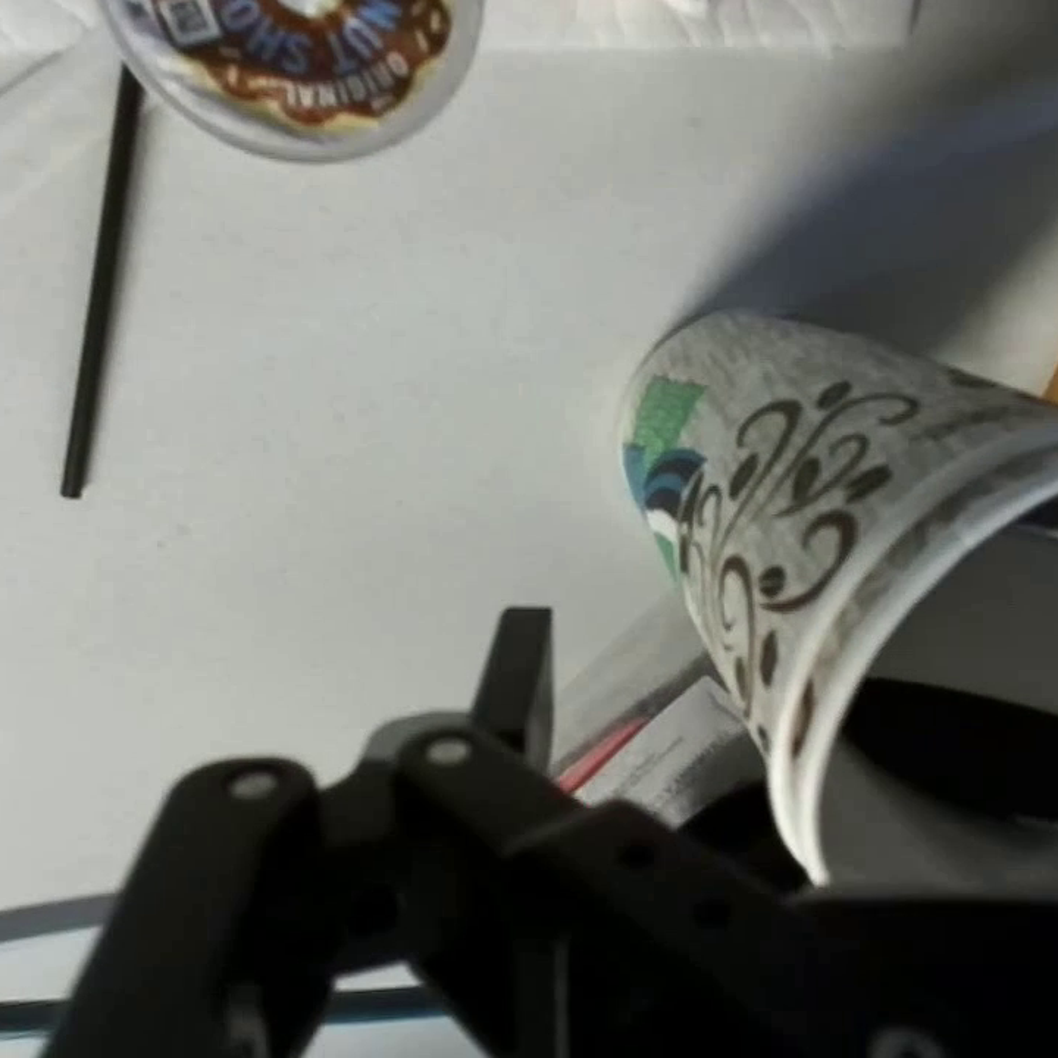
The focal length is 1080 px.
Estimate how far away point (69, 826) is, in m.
0.256
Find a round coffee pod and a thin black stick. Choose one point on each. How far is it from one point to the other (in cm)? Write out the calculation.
Round coffee pod: pixel (300, 60), depth ≈ 15.0 cm
Thin black stick: pixel (100, 281), depth ≈ 19.8 cm
Gap across the image ≈ 5.5 cm
Depth gap = 19.8 - 15.0 = 4.8 cm
Distance = √(gap across the image² + depth gap²) = √(5.5² + 4.8²) = 7.3 cm
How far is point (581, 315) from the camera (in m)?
0.234
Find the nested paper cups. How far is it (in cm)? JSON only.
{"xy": [761, 485], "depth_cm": 17.5}
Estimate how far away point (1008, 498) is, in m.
0.135
